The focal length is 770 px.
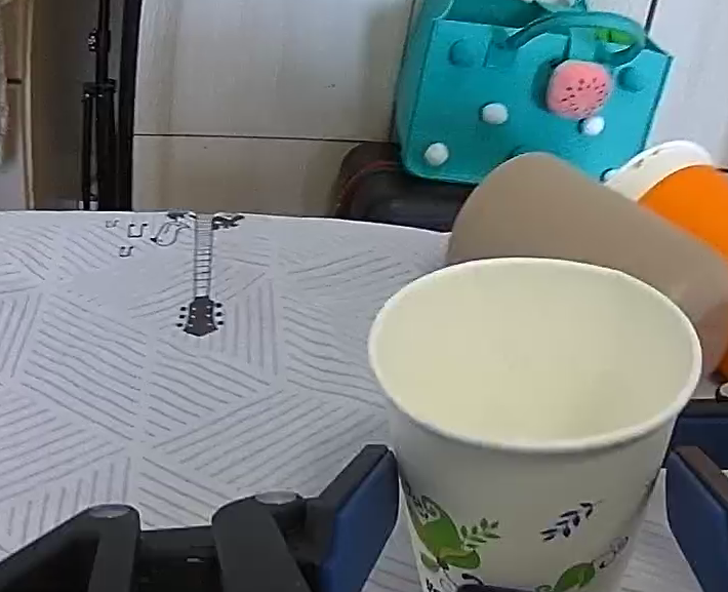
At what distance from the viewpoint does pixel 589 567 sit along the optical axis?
0.478 feet

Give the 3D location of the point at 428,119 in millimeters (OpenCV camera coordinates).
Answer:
(68, -195, 834)

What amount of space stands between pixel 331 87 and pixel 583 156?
33.6 cm

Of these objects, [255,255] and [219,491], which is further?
[255,255]

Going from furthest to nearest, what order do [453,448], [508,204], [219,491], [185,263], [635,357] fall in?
[185,263], [508,204], [219,491], [635,357], [453,448]

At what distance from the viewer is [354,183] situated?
92.8cm

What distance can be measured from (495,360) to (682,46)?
104.0 centimetres

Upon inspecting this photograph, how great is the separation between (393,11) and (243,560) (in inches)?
36.63

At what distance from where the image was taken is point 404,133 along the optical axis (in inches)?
34.57

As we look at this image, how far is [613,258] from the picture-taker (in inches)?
10.42

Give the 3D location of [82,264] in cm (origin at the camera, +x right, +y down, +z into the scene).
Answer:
(-12.7, -1.3, 32.7)

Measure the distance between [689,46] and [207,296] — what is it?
3.215 feet

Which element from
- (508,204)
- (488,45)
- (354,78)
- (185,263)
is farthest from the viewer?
(354,78)

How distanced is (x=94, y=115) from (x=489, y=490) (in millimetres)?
1189

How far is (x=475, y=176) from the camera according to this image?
88.1cm

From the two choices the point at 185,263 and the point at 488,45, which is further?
the point at 488,45

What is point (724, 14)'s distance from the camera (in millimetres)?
1017

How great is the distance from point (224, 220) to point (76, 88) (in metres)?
0.93

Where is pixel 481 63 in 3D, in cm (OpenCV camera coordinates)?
(12.0, -24.9, 78.8)

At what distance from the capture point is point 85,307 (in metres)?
0.30

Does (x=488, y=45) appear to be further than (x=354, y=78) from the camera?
No

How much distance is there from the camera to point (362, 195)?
0.90 meters

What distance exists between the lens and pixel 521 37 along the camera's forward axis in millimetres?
762
